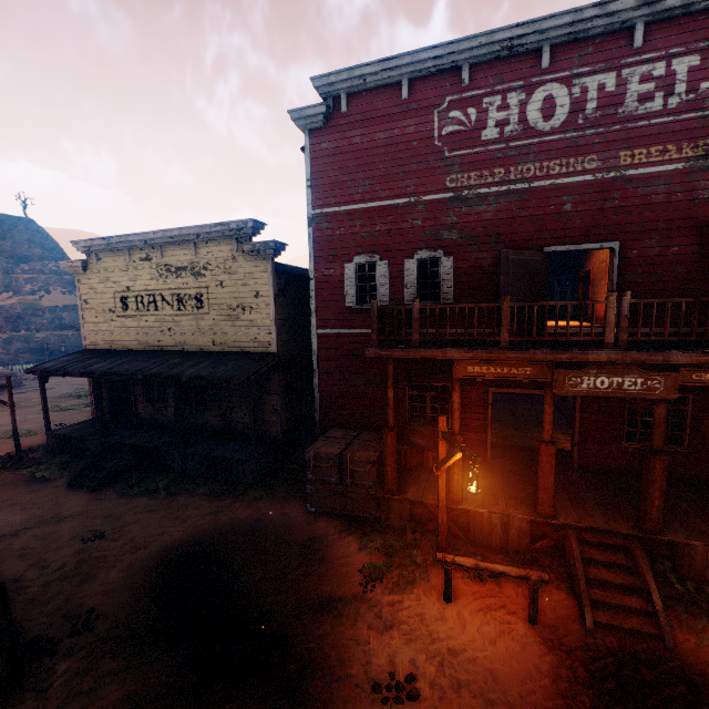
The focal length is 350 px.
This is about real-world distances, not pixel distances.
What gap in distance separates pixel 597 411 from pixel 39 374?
19.9 meters

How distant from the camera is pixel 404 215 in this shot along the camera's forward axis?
35.9 ft

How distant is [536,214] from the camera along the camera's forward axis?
9.78 metres

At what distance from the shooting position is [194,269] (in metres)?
13.6

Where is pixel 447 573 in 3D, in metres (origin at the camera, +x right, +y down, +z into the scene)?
(1.79, 4.23, 6.86)

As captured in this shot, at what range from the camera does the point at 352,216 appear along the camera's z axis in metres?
11.5

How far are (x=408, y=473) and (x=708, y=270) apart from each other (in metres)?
9.18

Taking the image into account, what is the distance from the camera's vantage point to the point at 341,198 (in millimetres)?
11531

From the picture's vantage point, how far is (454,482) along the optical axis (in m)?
8.67

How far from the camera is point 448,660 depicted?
582cm

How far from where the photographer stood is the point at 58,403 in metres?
23.6

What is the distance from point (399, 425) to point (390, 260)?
17.8 feet

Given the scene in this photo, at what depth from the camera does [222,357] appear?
42.6ft

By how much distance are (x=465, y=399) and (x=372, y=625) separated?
6.58m

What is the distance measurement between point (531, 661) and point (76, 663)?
24.7 feet

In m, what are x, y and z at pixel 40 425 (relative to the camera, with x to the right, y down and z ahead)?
(-16.72, 3.80, 18.88)

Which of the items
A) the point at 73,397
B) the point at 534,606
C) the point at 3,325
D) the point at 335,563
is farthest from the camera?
the point at 3,325

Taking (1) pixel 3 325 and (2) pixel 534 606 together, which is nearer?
(2) pixel 534 606

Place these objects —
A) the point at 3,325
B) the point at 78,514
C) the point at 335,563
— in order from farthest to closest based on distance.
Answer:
the point at 3,325 → the point at 78,514 → the point at 335,563

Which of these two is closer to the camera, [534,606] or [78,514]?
[534,606]

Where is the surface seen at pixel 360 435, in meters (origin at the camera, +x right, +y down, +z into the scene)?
(0.19, 2.56, 11.16)

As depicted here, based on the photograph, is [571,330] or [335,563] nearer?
[335,563]

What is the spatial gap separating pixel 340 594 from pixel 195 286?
455 inches
